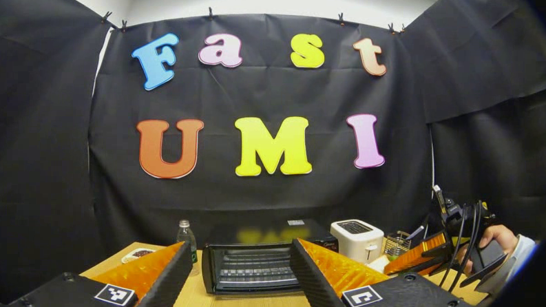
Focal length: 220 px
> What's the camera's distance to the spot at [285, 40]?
101.3 centimetres
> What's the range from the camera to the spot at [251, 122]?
92.8 centimetres
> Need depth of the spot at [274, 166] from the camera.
91.0 centimetres
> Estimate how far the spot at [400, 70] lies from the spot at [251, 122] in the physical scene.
91.7 centimetres
